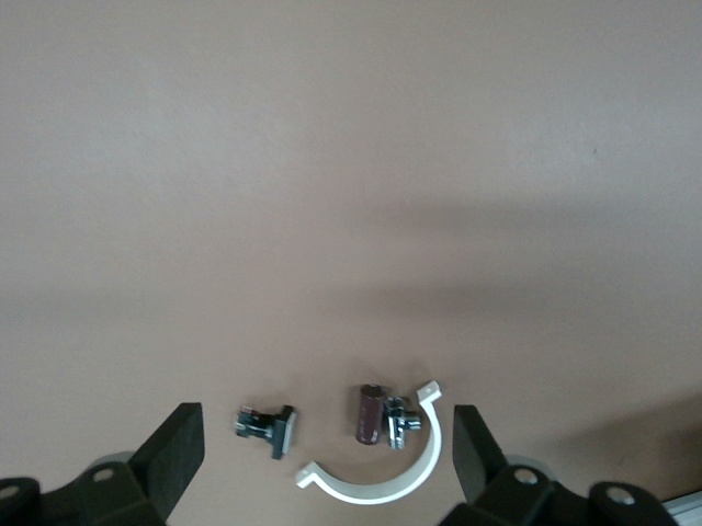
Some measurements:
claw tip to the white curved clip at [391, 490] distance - 39.9 cm
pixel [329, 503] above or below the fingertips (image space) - below
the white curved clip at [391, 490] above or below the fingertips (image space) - below
